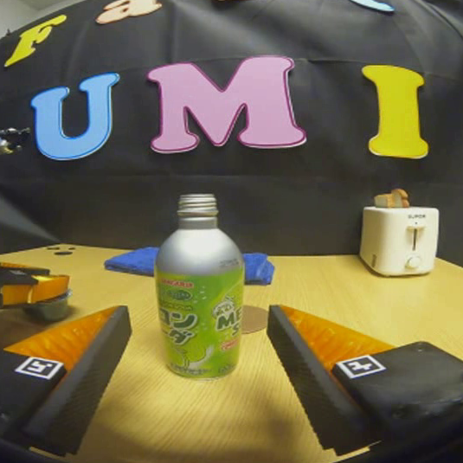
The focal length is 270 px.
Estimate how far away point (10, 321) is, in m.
0.28
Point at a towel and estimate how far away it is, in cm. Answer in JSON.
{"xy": [136, 261], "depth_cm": 59.6}
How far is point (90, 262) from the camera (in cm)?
65.3
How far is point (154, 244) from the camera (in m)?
0.75
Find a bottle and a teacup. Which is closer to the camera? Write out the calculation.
Bottle: pixel (199, 299), depth ≈ 18.1 cm
Teacup: pixel (46, 310), depth ≈ 28.5 cm
Comparison: 18.1 < 28.5
Closer: bottle
